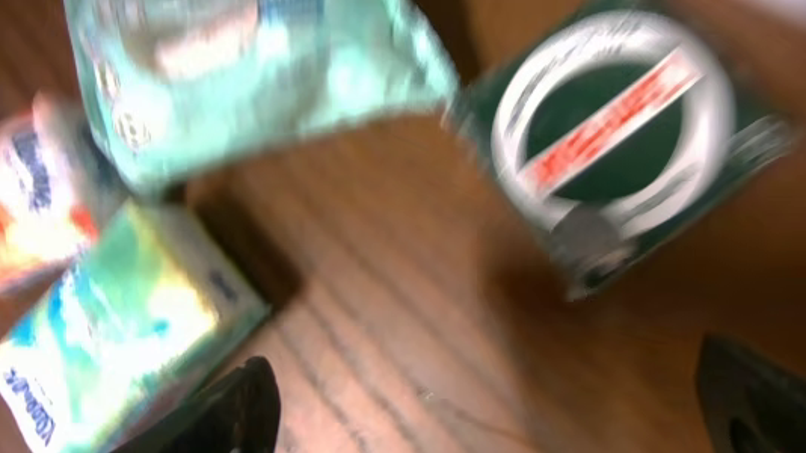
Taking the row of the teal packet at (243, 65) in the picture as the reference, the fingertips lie below it.
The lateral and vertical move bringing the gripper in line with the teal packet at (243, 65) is 6 centimetres to the left and 5 centimetres up.
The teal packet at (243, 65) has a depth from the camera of 13 centimetres.
